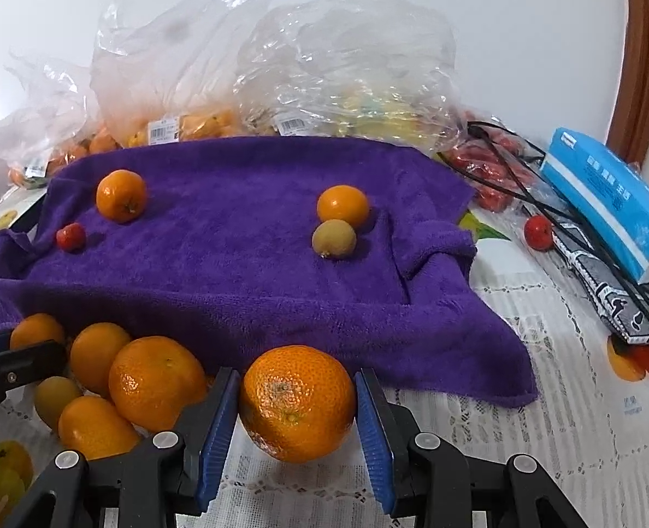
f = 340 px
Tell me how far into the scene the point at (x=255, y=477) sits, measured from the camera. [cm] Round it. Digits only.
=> 11
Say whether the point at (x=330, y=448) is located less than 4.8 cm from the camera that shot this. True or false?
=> False.
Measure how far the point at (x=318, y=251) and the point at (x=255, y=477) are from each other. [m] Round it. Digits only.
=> 0.13
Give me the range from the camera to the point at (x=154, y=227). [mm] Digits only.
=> 233
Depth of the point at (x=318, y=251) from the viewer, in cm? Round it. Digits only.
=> 20
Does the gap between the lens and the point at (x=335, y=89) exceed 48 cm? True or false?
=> False.
